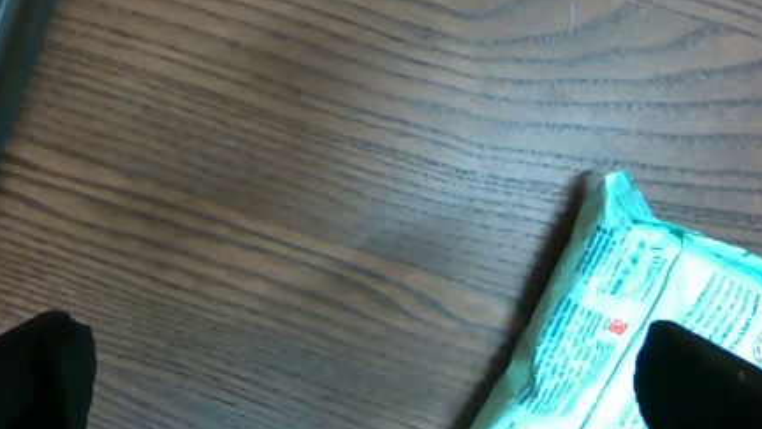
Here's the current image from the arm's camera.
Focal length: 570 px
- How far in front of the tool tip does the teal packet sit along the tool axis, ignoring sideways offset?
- 7.4cm
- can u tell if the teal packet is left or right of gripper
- Right
